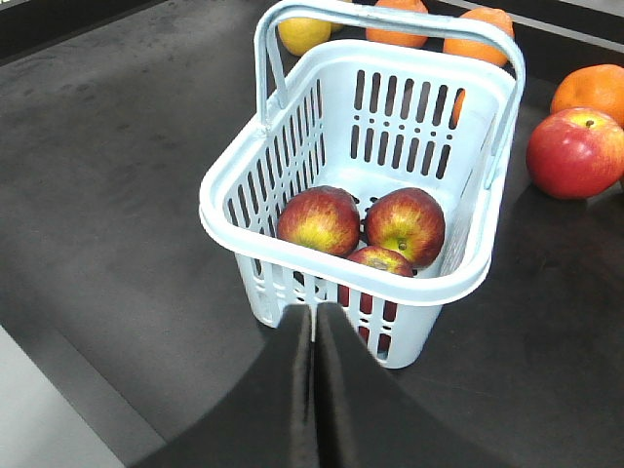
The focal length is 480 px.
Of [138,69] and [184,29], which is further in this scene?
[184,29]

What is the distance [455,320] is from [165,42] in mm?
631

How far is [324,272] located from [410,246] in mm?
145

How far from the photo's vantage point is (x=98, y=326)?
42.6 cm

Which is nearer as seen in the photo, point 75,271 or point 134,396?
point 134,396

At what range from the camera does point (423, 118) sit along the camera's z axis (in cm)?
51.2

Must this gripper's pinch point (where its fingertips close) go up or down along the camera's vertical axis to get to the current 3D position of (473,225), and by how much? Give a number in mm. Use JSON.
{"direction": "up", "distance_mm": 27}

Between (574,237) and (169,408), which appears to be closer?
(169,408)

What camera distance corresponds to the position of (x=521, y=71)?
290 mm

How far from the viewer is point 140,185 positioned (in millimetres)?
556

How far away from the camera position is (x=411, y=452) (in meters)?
0.062

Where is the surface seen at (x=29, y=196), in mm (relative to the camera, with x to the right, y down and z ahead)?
(-304, -28, 537)

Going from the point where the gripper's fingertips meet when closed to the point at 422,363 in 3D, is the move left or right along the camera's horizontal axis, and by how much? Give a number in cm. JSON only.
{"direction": "right", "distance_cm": 9.0}

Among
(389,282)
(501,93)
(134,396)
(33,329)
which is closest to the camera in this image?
(389,282)

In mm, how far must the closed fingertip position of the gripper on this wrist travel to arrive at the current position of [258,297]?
277

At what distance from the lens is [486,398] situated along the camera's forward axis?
0.389 meters

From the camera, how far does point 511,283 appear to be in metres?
0.461

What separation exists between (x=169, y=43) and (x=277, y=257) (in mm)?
600

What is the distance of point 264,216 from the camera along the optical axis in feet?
1.355

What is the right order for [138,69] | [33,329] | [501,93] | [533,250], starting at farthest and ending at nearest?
1. [138,69]
2. [533,250]
3. [501,93]
4. [33,329]

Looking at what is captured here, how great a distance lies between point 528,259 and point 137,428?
377 millimetres

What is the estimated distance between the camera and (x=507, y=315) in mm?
436

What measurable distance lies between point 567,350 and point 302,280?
239 mm

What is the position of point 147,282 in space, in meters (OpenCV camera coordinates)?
(-0.152, 0.057, 0.461)

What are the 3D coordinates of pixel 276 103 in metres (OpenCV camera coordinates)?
(-0.028, -0.097, 0.403)

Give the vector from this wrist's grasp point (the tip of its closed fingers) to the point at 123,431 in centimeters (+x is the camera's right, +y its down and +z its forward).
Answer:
(-11.4, 9.7, 18.1)

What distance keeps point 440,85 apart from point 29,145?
0.481 metres
